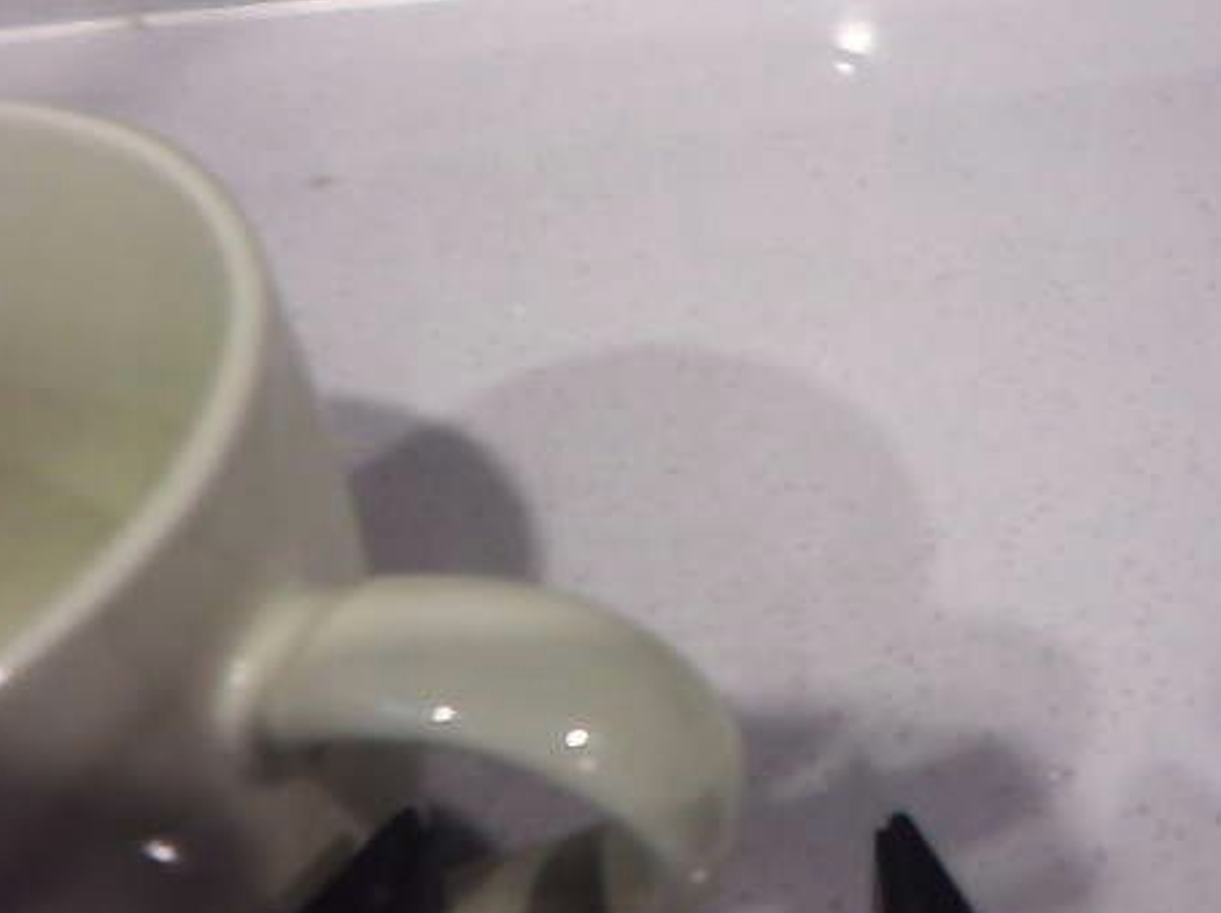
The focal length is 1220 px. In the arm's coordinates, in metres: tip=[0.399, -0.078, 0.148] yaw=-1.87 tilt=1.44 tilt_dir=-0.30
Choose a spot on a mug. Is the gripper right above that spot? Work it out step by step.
Mug: pixel (63, 469)
Going straight down, the gripper lands at: (663, 860)
Offset right in the picture ~ -0.079 m
Offset up in the picture ~ 0.057 m
Picture right, in the arm's axes = (cos(yaw), sin(yaw)) = (cos(-1.87), sin(-1.87)) = (-0.295, -0.956)
Picture up, in the arm's axes = (-sin(yaw), cos(yaw)) = (0.956, -0.295)
Move = offset right * picture right + offset up * picture up = -0.079 * (-0.295, -0.956) + 0.057 * (0.956, -0.295) = (0.078, 0.059) m
Goal = tip + move = (0.399, -0.078) + (0.078, 0.059) = (0.477, -0.019) m
Length of the move = sqrt(0.078**2 + 0.059**2) = 0.098 m
Lined up (within 0.02 m)? 0.098 >= 0.02, so no
